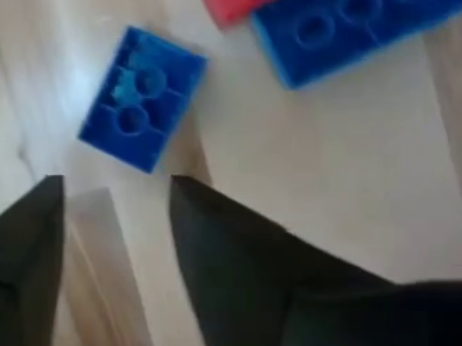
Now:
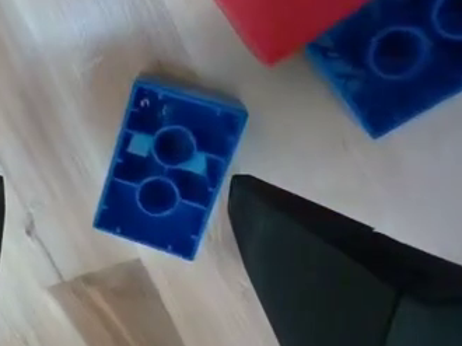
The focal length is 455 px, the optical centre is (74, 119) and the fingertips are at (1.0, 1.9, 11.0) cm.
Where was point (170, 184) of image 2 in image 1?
[141, 110]
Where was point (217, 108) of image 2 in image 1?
[183, 53]
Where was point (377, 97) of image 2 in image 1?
[297, 59]
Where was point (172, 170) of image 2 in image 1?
[145, 100]
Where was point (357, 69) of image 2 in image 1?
[285, 37]
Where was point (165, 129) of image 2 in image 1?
[144, 67]
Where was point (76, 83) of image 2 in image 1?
[81, 34]
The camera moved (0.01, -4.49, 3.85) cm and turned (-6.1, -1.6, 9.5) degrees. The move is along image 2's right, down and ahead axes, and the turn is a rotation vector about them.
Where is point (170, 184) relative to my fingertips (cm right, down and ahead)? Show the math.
Same point in image 1: (141, 110)
Lens distortion: small
Without the rotation = (141, 110) rotated by (6.1, 1.6, -9.5) degrees = (148, 49)
Shift in y = 49 - 184 = -135 px
Pixels from centre = 49 - 119 = -70 px
Depth = (focal length * move down - pixels from centre * move ahead) / shift = (455 * (-4.49) - (-70) * 3.85) / (-135) = (-2042.95 - (-269.5)) / (-135) = -1773.45 / (-135) = 13.1 cm
Right of the camera = (x - centre x) * depth / focal length = (170 - 74) * 13.1 / 455 = 2.8 cm
Down from the camera = (y - centre y) * depth / focal length = (184 - 119) * 13.1 / 455 = 1.9 cm
Offset = (right, down, depth) - fingertips = (2.8, 1.9, 13.1) - (1.0, 1.9, 11.0) = (1.8, 0.0, 2.1) cm
Is that point where the fingertips would close? no
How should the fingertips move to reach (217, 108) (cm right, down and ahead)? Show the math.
Same point in image 1: (183, 53)
Lens distortion: small
Without the rotation = (183, 53) rotated by (6.1, 1.6, -9.5) degrees = (182, -17)
Shift in y = -17 - 108 = -125 px
Pixels from centre = -17 - 119 = -136 px
Depth = (focal length * move down - pixels from centre * move ahead) / shift = (455 * (-4.49) - (-136) * 3.85) / (-125) = (-2042.95 - (-523.6)) / (-125) = -1519.35 / (-125) = 12.2 cm
Right of the camera = (x - centre x) * depth / focal length = (217 - 74) * 12.2 / 455 = 3.8 cm
Down from the camera = (y - centre y) * depth / focal length = (108 - 119) * 12.2 / 455 = -0.3 cm
Offset = (right, down, depth) - fingertips = (3.8, -0.3, 12.2) - (1.0, 1.9, 11.0) = (2.8, -2.2, 1.2) cm
Is that point where the fingertips would close? no
